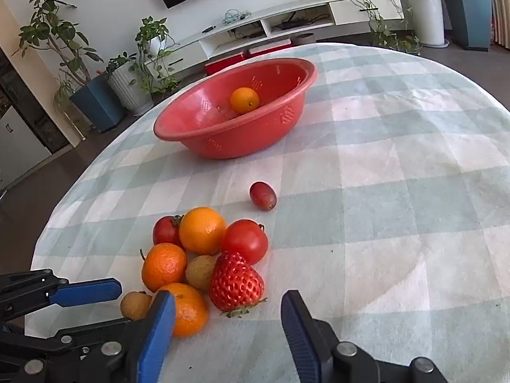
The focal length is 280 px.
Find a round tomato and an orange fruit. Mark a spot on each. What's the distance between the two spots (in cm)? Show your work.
Round tomato: at (246, 238), depth ≈ 18.0 cm
Orange fruit: at (201, 230), depth ≈ 20.2 cm
Offset across the image ≈ 3.2 cm
Depth offset = 20.2 - 18.0 = 2.2 cm
Straight-line distance = sqrt(offset across the image^2 + depth offset^2) = sqrt(3.2^2 + 2.2^2) = 3.9 cm
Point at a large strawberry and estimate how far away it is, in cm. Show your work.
Pixel: (236, 285)
Opposite edges: (214, 266), (252, 306)
Size in pixels = sqrt((252 - 214)^2 + (306 - 266)^2) = 55 px
Actual size ≈ 3.3 cm
Distance from the camera = focal length * actual size / size in pixels = 280 * 3.3 / 55 = 16.8 cm
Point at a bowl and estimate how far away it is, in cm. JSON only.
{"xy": [201, 119], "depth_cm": 35.7}
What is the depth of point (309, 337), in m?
0.086
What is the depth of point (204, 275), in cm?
18.1
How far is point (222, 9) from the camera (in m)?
1.696
